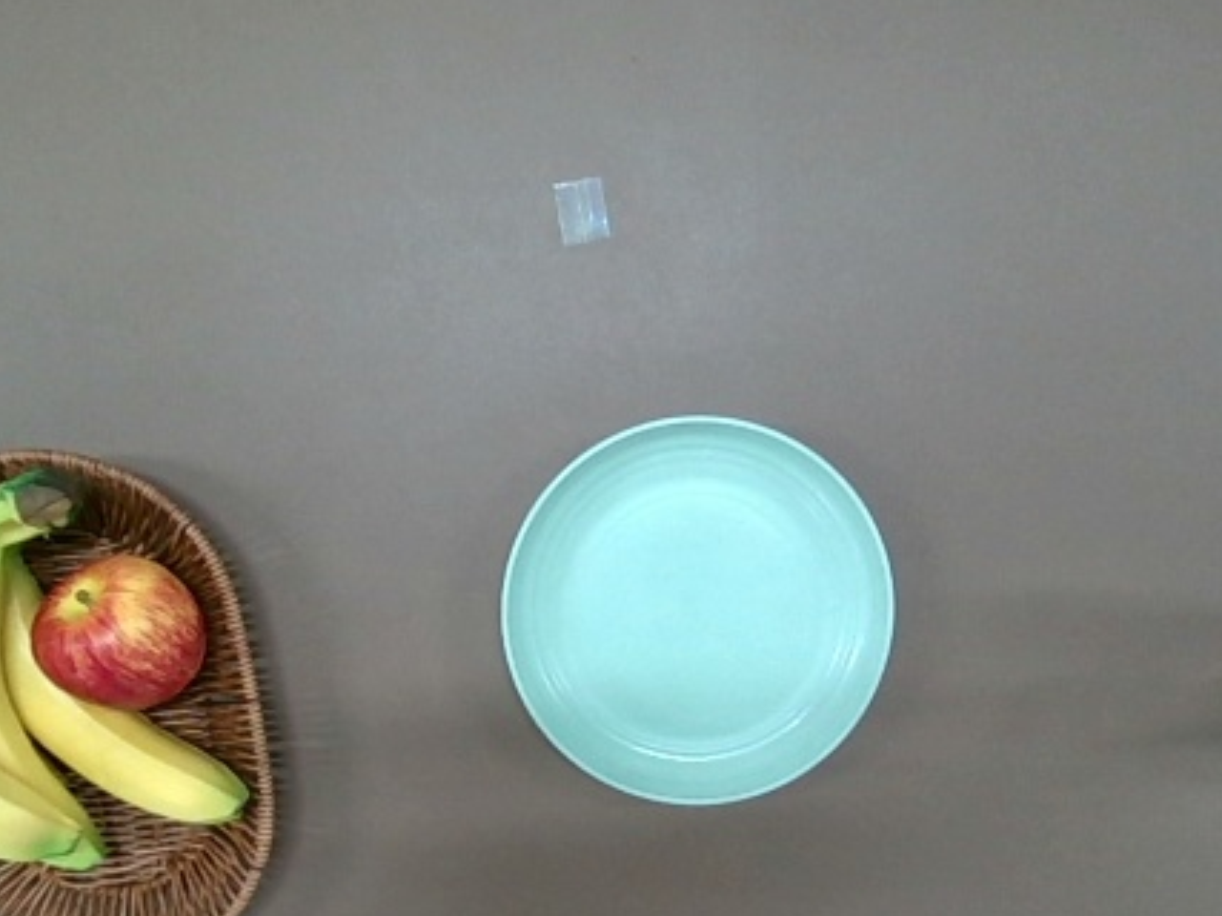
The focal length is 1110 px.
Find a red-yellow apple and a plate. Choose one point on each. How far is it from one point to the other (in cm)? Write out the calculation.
Red-yellow apple: pixel (118, 628), depth ≈ 52.1 cm
Plate: pixel (699, 571), depth ≈ 57.5 cm
Difference in the image plane ≈ 28.0 cm
Depth difference = 57.5 - 52.1 = 5.4 cm
Total distance = √(difference in the image plane² + depth difference²) = √(28.0² + 5.4²) = 28.5 cm
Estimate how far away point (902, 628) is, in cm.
58.2
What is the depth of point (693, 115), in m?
0.54
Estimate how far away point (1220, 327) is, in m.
0.56
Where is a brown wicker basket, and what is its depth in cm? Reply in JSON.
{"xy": [170, 885], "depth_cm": 60.2}
